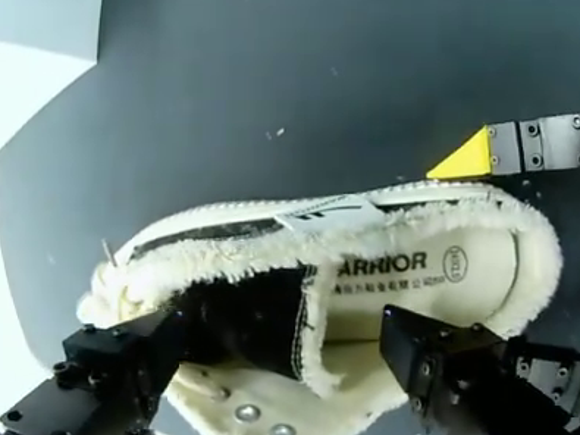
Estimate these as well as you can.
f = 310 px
Guess how far the insole at x=420, y=284 is from the lens. 5.3 inches
Next, the distance between the point at x=361, y=294 and the insole at x=420, y=284. 1.1 inches
Give the depth of the point at x=361, y=294 relative to the camera. 5.6 inches
Say the depth of the point at x=475, y=116. 5.3 inches
what depth is the point at x=309, y=91 at 6.4 inches
Let me know the depth of the point at x=90, y=282. 10.0 inches
